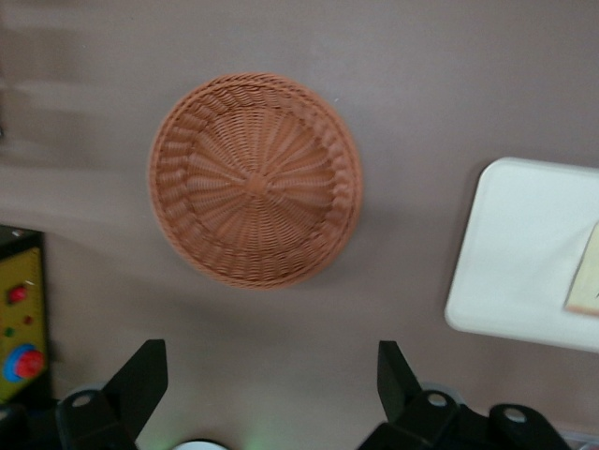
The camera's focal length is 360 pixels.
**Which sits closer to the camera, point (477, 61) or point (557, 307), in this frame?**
Point (477, 61)

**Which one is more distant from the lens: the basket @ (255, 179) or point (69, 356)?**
Point (69, 356)

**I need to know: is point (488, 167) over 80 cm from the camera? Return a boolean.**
False

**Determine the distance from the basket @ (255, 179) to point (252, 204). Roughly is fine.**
4 cm

